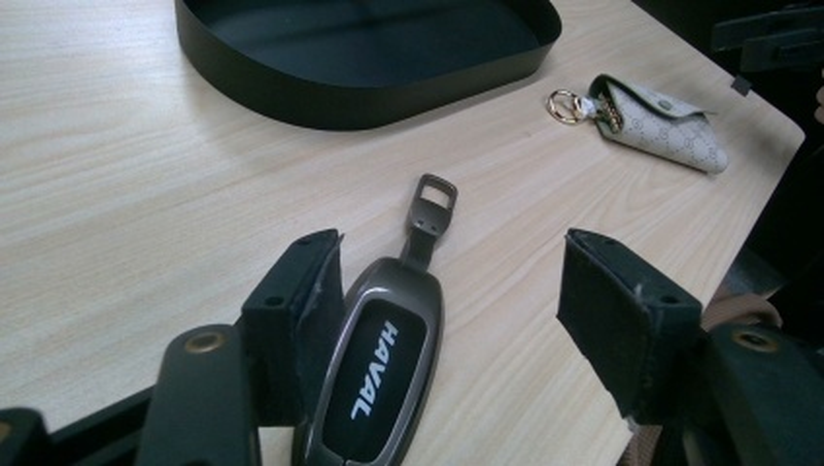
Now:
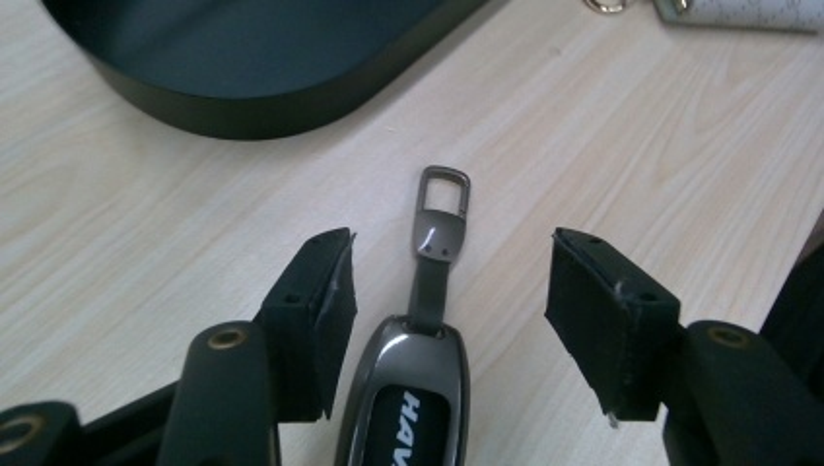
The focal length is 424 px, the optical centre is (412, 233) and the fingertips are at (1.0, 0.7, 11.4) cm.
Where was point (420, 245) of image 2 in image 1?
[414, 219]
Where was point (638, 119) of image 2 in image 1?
[585, 190]
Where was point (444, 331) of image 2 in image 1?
[427, 275]
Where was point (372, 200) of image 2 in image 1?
[378, 187]
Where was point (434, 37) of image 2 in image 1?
[442, 98]
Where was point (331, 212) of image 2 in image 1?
[343, 186]
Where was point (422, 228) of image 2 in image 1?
[417, 209]
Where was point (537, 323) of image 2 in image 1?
[501, 305]
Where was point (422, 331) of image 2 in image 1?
[409, 271]
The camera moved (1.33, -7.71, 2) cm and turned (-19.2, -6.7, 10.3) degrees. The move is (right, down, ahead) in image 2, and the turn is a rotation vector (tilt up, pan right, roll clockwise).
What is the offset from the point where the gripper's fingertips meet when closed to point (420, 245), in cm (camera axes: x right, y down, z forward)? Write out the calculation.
Same point in image 1: (414, 219)
Lens distortion: small
With the camera's turn undone = (414, 219) rotated by (19.2, 6.7, -10.3) degrees = (450, 65)
Parallax in y = 65 - 245 = -180 px
Pixels from centre = 65 - 233 = -168 px
Depth = (focal length × move down - pixels from centre × move ahead) / parallax = (424 × (-7.71) - (-168) × 2) / (-180) = (-3269.04 - (-336)) / (-180) = -2933.04 / (-180) = 16.3 cm
Right of the camera = (x - centre x) × depth / focal length = (420 - 412) × 16.3 / 424 = 0.3 cm
Down from the camera = (y - centre y) × depth / focal length = (245 - 233) × 16.3 / 424 = 0.5 cm
Offset = (right, down, depth) - fingertips = (0.3, 0.5, 16.3) - (1.0, 0.7, 11.4) = (-0.7, -0.2, 4.9) cm
If I closed now, would that point be between the fingertips? no
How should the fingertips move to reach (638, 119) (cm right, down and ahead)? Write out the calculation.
Same point in image 1: (585, 190)
Lens distortion: small
With the camera's turn undone = (585, 190) rotated by (19.2, 6.7, -10.3) degrees = (644, -14)
Parallax in y = -14 - 119 = -133 px
Pixels from centre = -14 - 233 = -247 px
Depth = (focal length × move down - pixels from centre × move ahead) / parallax = (424 × (-7.71) - (-247) × 2) / (-133) = (-3269.04 - (-494)) / (-133) = -2775.04 / (-133) = 20.9 cm
Right of the camera ≈ 11.3 cm
Down from the camera ≈ -5.7 cm
Offset = (right, down, depth) - fingertips = (11.3, -5.7, 20.9) - (1.0, 0.7, 11.4) = (10.3, -6.4, 9.5) cm
If I closed now, would that point be between the fingertips? no
